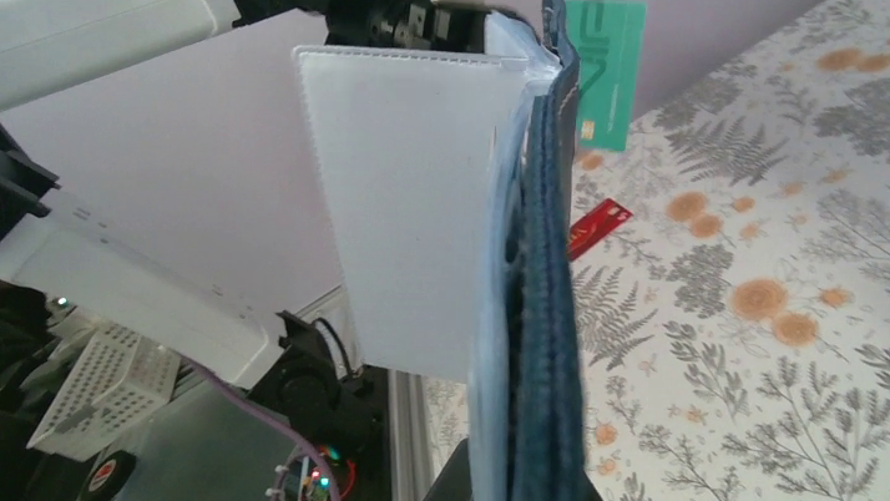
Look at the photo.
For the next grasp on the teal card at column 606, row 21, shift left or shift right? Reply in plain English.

Relative to my fingers, the teal card at column 606, row 21 is on my right.

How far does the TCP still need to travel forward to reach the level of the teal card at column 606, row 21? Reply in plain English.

Projected onto the approach axis, the distance from the fingertips to the teal card at column 606, row 21 comes to 25.6 cm.

